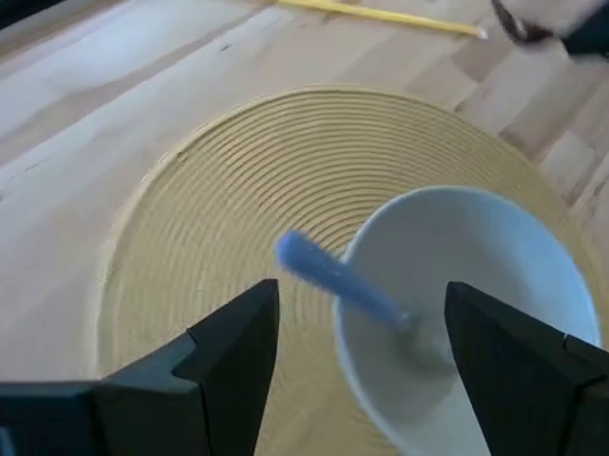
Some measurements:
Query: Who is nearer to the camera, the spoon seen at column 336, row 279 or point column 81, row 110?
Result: the spoon seen at column 336, row 279
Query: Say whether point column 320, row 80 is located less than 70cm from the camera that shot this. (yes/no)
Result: yes
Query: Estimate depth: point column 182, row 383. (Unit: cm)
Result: approx. 5.7cm
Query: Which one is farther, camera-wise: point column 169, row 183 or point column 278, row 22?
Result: point column 278, row 22
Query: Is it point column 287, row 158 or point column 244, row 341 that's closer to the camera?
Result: point column 244, row 341
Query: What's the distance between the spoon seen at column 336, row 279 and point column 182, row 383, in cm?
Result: approx. 15.1cm
